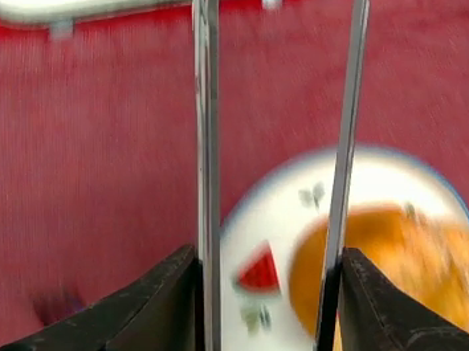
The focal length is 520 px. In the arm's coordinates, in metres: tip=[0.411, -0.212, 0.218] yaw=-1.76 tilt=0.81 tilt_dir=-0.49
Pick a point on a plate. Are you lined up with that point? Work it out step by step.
Plate: pixel (266, 347)
Spot straight below the gripper: (194, 191)
Offset right in the picture ≈ 0.049 m
Offset up in the picture ≈ -0.110 m
Picture right, in the arm's axes = (cos(yaw), sin(yaw)) = (cos(-1.76), sin(-1.76)) = (-0.188, -0.982)
Picture up, in the arm's axes = (-sin(yaw), cos(yaw)) = (0.982, -0.188)
Move = offset right × picture right + offset up × picture up = 0.049 × (-0.188, -0.982) + (-0.110) × (0.982, -0.188) = (-0.117, -0.027) m
Target = tip + move = (0.411, -0.212) + (-0.117, -0.027) = (0.294, -0.239) m
Length of the move = √((-0.117)² + (-0.027)²) = 0.120 m
Lined up (within 0.02 m)? 0.120 ≥ 0.02, so no
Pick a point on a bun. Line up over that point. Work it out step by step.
Bun: pixel (435, 260)
Spot straight below the gripper: (194, 191)
Offset right in the picture ≈ 0.123 m
Offset up in the picture ≈ -0.033 m
Picture right, in the arm's axes = (cos(yaw), sin(yaw)) = (cos(-1.76), sin(-1.76)) = (-0.188, -0.982)
Picture up, in the arm's axes = (-sin(yaw), cos(yaw)) = (0.982, -0.188)
Move = offset right × picture right + offset up × picture up = 0.123 × (-0.188, -0.982) + (-0.033) × (0.982, -0.188) = (-0.056, -0.115) m
Target = tip + move = (0.411, -0.212) + (-0.056, -0.115) = (0.355, -0.327) m
Length of the move = √((-0.056)² + (-0.115)²) = 0.128 m
Lined up before moving (within 0.02 m)? 0.128 ≥ 0.02, so no
